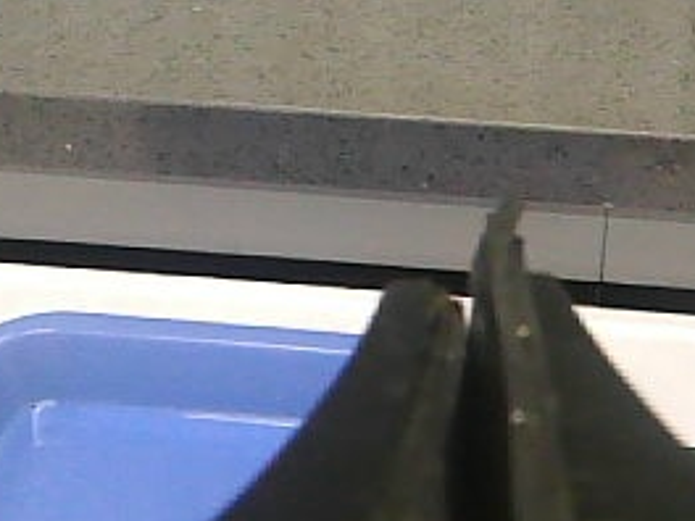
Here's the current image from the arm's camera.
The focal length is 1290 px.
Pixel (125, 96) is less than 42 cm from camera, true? nope
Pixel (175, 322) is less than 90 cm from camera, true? yep
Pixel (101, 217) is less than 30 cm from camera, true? nope
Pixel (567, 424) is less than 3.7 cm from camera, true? nope
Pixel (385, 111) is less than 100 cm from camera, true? yep
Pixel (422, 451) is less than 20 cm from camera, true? yep
